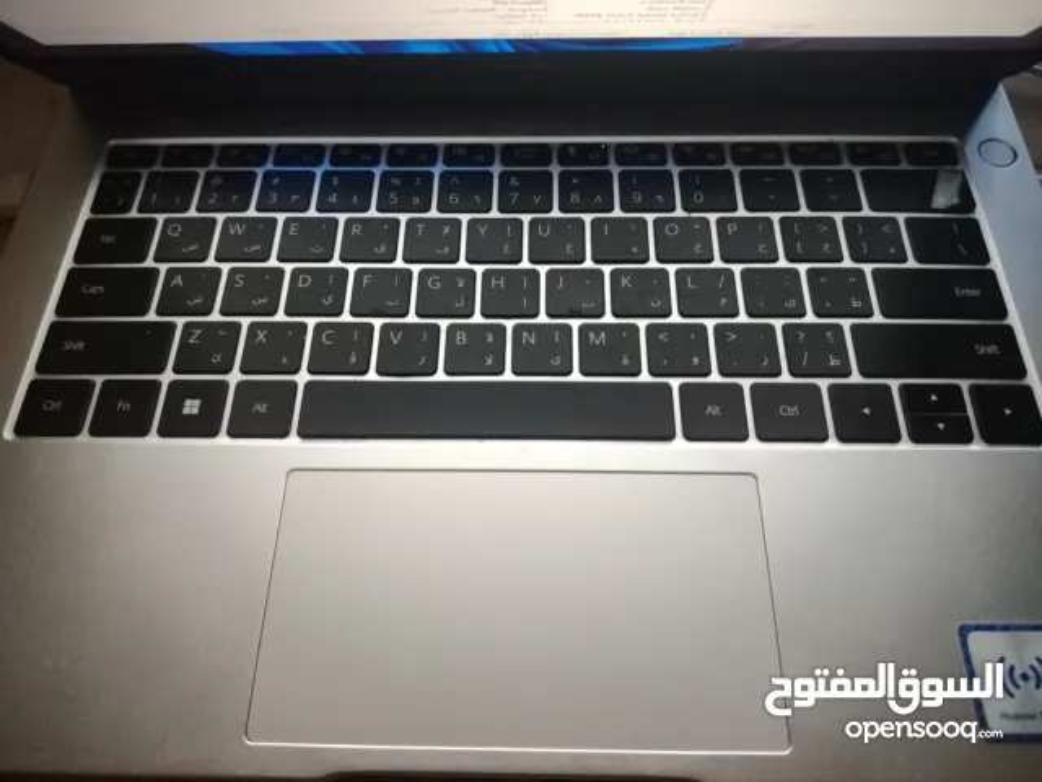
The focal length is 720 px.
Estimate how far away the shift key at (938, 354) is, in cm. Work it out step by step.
Edge pixels: (854, 351), (1020, 351)
Actual size ≈ 4.6 cm
Size in the image = 1020 - 854 = 166 px
Distance from the camera = focal length × actual size / size in the image = 720 × 4.6 / 166 = 20.0 cm
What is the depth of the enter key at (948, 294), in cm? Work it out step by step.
Edge pixels: (876, 294), (1001, 294)
Actual size ≈ 3.6 cm
Size in the image = 1001 - 876 = 125 px
Distance from the camera = focal length × actual size / size in the image = 720 × 3.6 / 125 = 20.7 cm
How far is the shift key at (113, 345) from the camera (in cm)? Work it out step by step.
Edge pixels: (41, 348), (170, 347)
Actual size ≈ 3.7 cm
Size in the image = √((170 - 41)² + (348 - 347)²) = 129 px
Distance from the camera = focal length × actual size / size in the image = 720 × 3.7 / 129 = 20.7 cm
